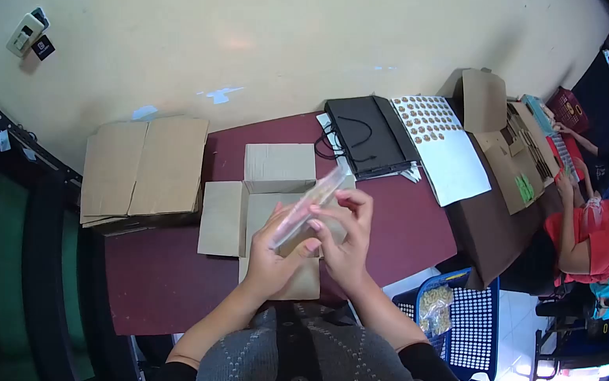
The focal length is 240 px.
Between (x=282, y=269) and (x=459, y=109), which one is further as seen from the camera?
(x=459, y=109)

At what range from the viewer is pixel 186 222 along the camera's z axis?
0.634 meters

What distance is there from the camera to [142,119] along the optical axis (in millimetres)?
594

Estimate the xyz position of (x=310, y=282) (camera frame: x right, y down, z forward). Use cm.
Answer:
(1.5, 20.6, 51.5)

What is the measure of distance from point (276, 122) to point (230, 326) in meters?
0.674

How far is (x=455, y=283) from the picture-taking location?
84.8cm

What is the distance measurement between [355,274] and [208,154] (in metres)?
0.678

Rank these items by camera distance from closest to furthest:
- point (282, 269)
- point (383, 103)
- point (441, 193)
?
1. point (282, 269)
2. point (441, 193)
3. point (383, 103)

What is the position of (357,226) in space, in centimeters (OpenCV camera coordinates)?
(6.4, 4.3, 28.6)

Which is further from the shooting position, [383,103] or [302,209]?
[383,103]

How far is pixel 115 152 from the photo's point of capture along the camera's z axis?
544 mm

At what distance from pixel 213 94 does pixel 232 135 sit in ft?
0.571

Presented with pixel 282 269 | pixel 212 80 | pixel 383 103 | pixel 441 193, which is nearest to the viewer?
pixel 282 269

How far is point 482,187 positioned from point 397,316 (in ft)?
2.438

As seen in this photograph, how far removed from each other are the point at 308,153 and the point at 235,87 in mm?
315

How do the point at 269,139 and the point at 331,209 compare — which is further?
the point at 269,139

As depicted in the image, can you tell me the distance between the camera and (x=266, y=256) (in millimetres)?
286

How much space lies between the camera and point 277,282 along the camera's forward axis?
0.290 m

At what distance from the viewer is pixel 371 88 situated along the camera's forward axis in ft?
2.786

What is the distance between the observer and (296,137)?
0.805m

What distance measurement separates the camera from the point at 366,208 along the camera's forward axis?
303 mm

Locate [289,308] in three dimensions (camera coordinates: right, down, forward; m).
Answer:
(-0.028, 0.253, 0.473)

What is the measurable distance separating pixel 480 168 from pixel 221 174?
1.014 metres
